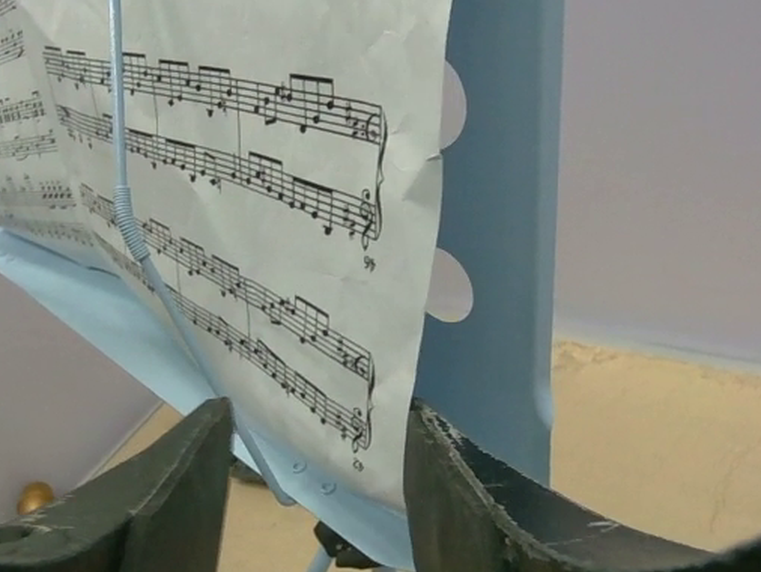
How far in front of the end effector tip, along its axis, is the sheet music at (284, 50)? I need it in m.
0.058
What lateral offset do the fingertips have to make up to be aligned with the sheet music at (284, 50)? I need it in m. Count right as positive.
-0.005
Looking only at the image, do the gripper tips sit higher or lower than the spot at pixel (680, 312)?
lower
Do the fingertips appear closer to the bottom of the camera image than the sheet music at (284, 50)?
yes
